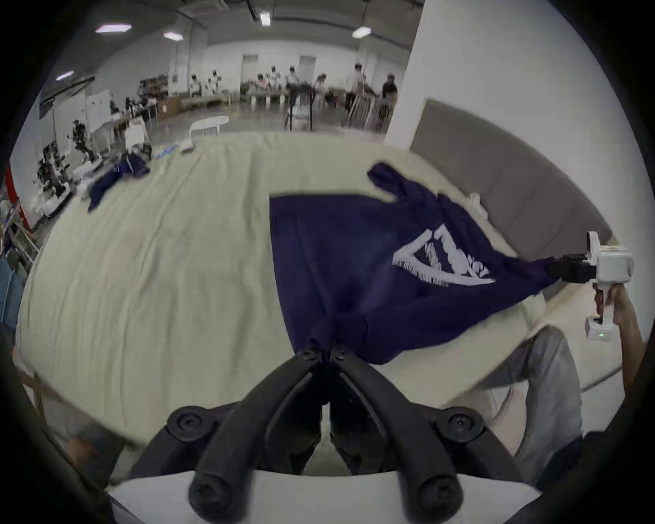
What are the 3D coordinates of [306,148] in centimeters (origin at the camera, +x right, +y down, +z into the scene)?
(-8.2, -44.6, 67.3)

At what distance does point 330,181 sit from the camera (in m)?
0.512

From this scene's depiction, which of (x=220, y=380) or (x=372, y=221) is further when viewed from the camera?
(x=372, y=221)

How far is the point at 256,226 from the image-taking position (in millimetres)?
357

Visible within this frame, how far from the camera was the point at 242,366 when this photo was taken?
207mm

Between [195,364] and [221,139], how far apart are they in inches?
35.72

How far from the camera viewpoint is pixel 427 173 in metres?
0.773

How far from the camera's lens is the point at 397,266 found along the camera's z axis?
336 millimetres

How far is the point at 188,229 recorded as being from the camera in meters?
0.323

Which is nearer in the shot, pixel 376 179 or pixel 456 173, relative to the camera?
pixel 376 179

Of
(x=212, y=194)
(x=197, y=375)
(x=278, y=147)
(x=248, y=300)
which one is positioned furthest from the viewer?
(x=278, y=147)

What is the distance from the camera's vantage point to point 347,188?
50.4 centimetres

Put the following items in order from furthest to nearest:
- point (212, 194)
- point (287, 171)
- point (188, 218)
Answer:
point (287, 171) → point (212, 194) → point (188, 218)

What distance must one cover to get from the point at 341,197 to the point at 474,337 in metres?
0.424

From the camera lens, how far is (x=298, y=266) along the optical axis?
0.304 metres

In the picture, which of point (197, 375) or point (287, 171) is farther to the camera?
point (287, 171)

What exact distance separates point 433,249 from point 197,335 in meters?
0.469

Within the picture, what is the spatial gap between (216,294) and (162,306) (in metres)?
0.097

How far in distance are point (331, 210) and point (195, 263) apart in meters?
0.292

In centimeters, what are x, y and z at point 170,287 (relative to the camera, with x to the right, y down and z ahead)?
(-25.6, 3.9, 24.5)

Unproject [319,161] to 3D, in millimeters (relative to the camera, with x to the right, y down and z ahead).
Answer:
(-28, -345, 601)

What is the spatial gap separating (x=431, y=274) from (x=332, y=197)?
0.938 ft

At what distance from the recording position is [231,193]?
411mm
